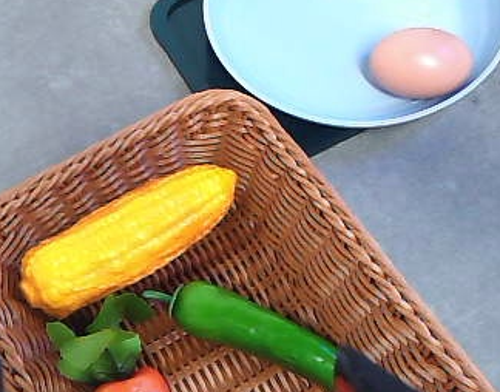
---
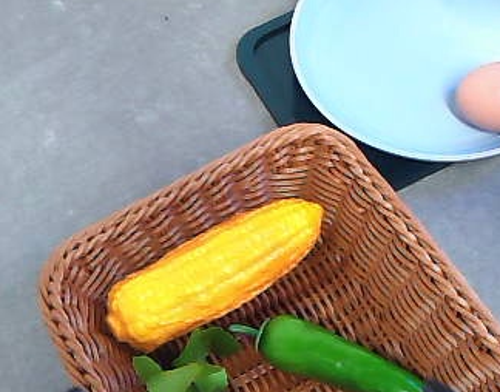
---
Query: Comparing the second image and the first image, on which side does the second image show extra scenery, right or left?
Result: Left.
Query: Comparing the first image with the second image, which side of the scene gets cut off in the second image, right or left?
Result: Right.
